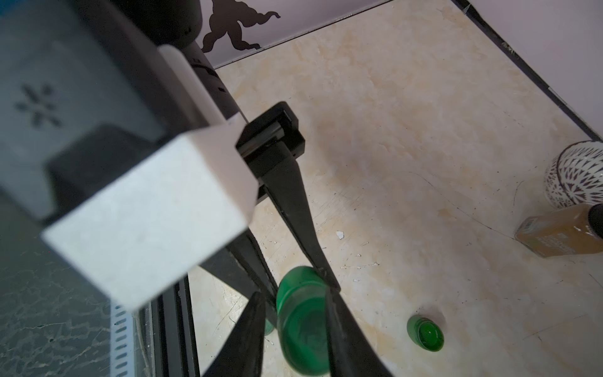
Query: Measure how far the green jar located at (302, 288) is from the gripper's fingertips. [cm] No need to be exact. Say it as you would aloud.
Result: One centimetre
